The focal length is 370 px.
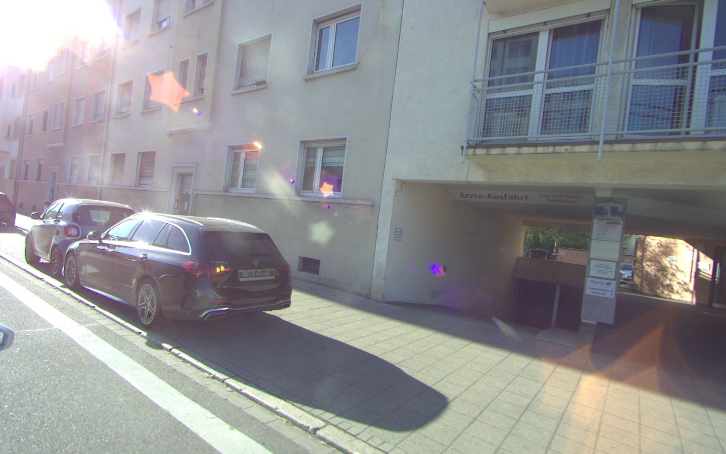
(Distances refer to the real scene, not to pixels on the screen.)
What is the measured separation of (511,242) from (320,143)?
9.79 meters

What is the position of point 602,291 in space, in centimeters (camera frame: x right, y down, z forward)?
(454, 99, 713)

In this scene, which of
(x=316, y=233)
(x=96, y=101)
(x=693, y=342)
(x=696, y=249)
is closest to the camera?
(x=693, y=342)

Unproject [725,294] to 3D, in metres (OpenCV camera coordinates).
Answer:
(13.95, 2.12, 14.42)

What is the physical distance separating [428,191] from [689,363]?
5.74 metres

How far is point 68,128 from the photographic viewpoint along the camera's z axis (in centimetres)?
2118

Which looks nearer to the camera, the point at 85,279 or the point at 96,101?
the point at 85,279

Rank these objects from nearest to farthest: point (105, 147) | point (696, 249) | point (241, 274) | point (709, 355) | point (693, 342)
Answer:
point (241, 274) → point (709, 355) → point (693, 342) → point (696, 249) → point (105, 147)

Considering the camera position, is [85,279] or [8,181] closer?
[85,279]

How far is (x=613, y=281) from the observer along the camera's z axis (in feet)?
23.1

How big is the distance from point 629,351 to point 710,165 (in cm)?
292

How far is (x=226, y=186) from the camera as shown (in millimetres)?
11920

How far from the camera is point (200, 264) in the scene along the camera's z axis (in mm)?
4456

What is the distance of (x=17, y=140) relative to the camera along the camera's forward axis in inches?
1093

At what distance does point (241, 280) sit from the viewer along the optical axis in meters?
4.76

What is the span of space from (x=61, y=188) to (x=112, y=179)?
6877 mm

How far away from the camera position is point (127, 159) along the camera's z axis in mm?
16193

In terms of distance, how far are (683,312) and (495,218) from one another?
5938mm

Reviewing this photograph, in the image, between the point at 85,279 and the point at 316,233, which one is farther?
the point at 316,233

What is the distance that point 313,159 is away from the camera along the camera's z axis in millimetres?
9804

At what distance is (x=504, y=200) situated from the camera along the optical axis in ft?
31.6

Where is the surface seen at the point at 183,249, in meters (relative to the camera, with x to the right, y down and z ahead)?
(-2.30, 0.15, 4.73)

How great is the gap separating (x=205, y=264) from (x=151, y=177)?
12798mm
